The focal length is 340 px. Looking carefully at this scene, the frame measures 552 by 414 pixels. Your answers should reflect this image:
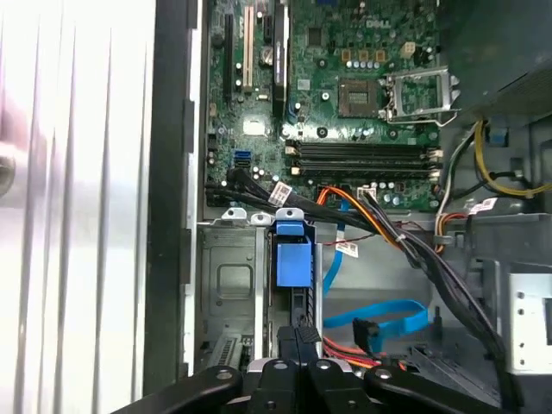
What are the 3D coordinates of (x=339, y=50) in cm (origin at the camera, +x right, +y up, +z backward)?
(7.0, 17.2, -36.6)

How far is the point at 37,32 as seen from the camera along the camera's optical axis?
37.9 cm

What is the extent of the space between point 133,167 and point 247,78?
0.508 ft

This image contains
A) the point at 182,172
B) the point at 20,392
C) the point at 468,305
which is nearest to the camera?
the point at 182,172

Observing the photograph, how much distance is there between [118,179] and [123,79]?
11.2cm

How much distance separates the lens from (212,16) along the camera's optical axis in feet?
1.197

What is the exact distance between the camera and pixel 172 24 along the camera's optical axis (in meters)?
0.200

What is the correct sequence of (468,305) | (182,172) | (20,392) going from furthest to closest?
(20,392) > (468,305) > (182,172)

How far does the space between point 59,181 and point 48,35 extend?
0.544 ft

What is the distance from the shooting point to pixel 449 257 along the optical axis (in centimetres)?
31.7

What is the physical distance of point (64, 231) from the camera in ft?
1.195

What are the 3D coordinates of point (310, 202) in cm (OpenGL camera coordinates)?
(3.1, 0.7, -28.5)

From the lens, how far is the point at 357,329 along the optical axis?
0.171 m

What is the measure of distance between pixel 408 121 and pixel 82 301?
394 mm

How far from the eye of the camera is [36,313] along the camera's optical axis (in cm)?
35.7

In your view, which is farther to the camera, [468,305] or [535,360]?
[468,305]

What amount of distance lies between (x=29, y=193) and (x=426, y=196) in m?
0.424

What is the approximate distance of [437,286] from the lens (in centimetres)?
26.1

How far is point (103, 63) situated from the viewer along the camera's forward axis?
378 millimetres

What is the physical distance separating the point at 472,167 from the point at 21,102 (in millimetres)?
499

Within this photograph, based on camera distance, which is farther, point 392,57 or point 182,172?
point 392,57

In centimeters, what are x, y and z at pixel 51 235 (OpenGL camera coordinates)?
(-23.9, -2.6, -36.3)

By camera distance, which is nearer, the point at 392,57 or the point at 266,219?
the point at 266,219
